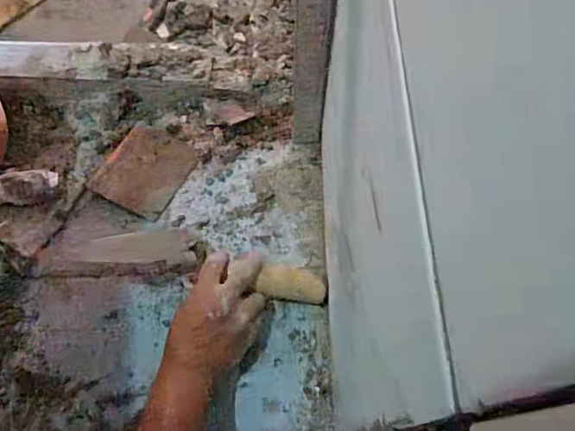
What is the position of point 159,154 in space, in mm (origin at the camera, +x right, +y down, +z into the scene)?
(-172, -82, 677)

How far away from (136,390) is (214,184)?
265mm

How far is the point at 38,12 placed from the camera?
0.901 meters

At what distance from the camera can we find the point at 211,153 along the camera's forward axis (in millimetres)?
676

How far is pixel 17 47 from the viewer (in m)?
0.699

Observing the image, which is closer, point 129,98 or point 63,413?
point 63,413

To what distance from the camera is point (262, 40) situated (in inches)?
33.20

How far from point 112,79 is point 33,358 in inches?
14.26

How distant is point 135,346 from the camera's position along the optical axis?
0.568 metres

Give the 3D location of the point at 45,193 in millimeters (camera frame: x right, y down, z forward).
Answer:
(-304, -28, 632)

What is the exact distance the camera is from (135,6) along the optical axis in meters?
0.909

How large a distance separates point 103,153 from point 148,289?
21.0cm

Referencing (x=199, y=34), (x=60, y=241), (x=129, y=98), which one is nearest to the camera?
(x=60, y=241)

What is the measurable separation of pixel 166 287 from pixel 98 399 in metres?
0.139

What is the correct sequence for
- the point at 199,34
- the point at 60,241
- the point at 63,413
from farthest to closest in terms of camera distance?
1. the point at 199,34
2. the point at 60,241
3. the point at 63,413

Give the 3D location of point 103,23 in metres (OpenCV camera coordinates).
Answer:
(-0.326, -0.340, 0.890)

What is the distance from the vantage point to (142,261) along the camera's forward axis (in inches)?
24.16

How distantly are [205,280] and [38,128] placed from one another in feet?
1.233

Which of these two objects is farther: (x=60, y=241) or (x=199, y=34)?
(x=199, y=34)

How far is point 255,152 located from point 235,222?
108mm

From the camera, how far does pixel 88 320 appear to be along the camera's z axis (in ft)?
1.935

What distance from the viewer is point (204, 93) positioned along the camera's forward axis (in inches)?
27.21
